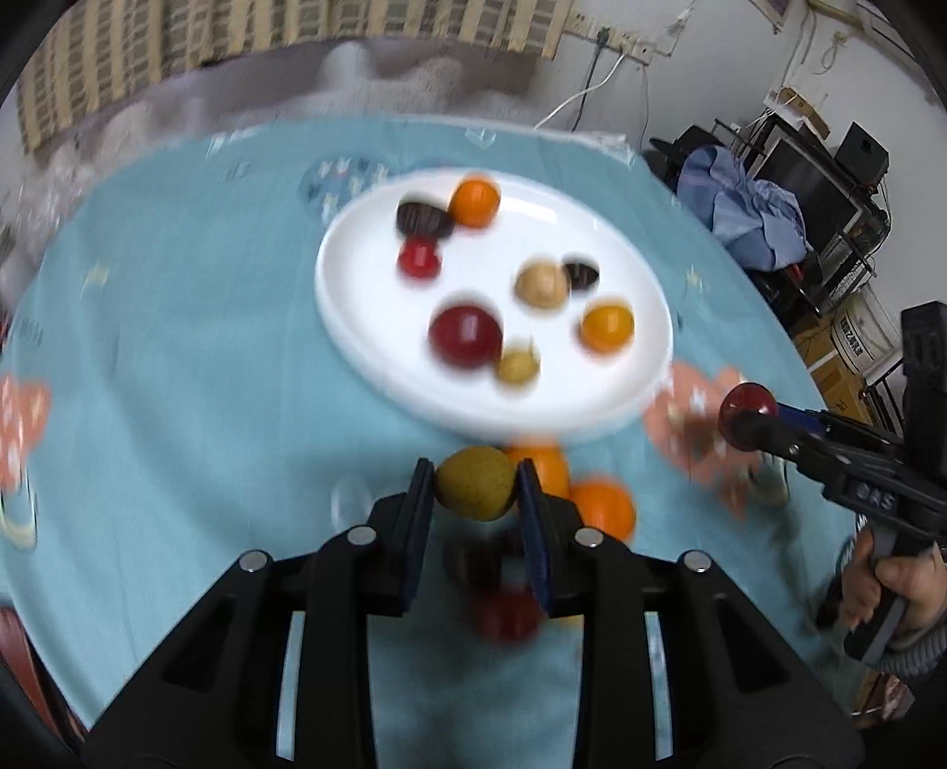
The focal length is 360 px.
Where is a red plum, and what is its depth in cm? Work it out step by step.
Pixel: (467, 334)
Opposite edges: (430, 345), (502, 332)
Size in the image = √((502 − 430)² + (345 − 332)²) = 73 px
Actual size ≈ 3.9 cm
Distance from the camera = focal length × actual size ÷ size in the image = 360 × 3.9 ÷ 73 = 19.2 cm
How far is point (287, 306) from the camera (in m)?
0.22
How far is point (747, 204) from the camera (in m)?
0.74
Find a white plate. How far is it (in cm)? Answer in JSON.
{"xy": [356, 331], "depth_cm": 19.4}
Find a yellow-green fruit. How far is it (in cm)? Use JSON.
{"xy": [476, 481], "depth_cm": 11.2}
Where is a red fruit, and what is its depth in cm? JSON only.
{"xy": [506, 611], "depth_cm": 13.6}
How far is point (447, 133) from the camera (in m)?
0.40
